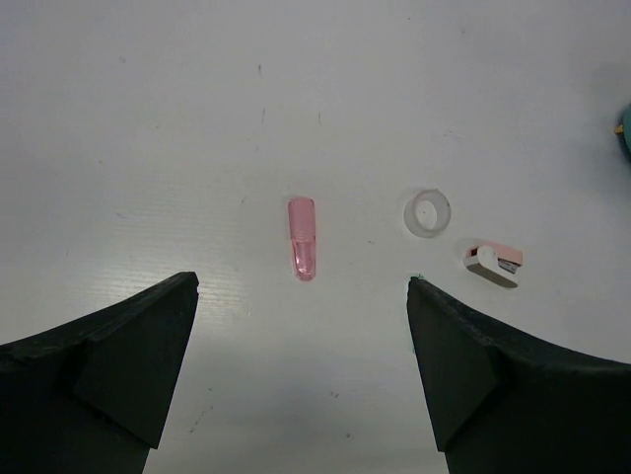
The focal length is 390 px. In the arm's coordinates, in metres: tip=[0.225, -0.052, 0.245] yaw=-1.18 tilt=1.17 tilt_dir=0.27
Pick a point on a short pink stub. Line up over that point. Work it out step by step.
Short pink stub: at (301, 207)
Spot straight below the gripper: (244, 321)
Gap right in the image ≈ 0.049 m
Gap up in the image ≈ 0.115 m
Image right, in the arm's axes = (cos(yaw), sin(yaw)) = (cos(-1.18), sin(-1.18)) = (0.381, -0.925)
Image up, in the arm's axes = (-sin(yaw), cos(yaw)) = (0.925, 0.381)
Move = gap right × image right + gap up × image up = 0.049 × (0.381, -0.925) + 0.115 × (0.925, 0.381) = (0.125, -0.002) m
Target = tip + move = (0.225, -0.052) + (0.125, -0.002) = (0.350, -0.054) m
Distance to move = √(0.125² + (-0.002)²) = 0.125 m
Lined up before the move (within 0.02 m)? 0.125 ≥ 0.02, so no
